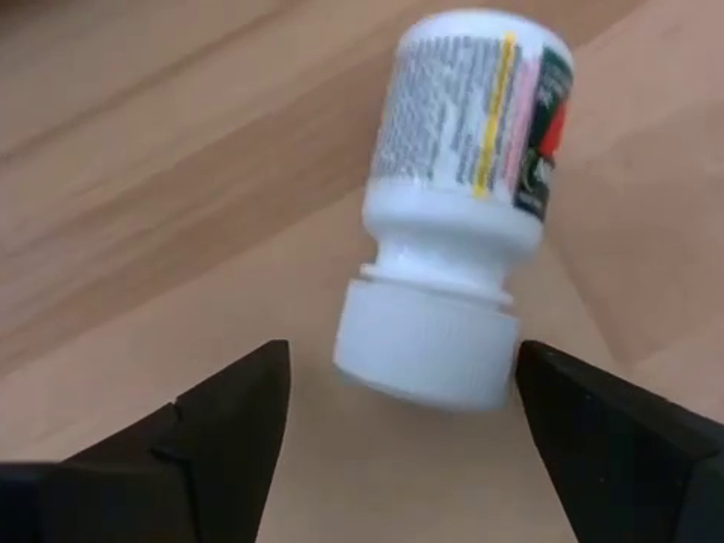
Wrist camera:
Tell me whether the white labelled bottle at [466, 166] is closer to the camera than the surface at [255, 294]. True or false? true
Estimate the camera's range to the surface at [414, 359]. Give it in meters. Estimated at 0.081m.
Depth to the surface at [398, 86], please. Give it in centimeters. Around 8.8cm.
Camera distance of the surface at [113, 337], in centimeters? About 12.2cm.
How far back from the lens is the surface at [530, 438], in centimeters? I'd estimate 11.2cm.
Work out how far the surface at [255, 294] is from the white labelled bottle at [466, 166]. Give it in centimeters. Somewhere around 6.3cm.
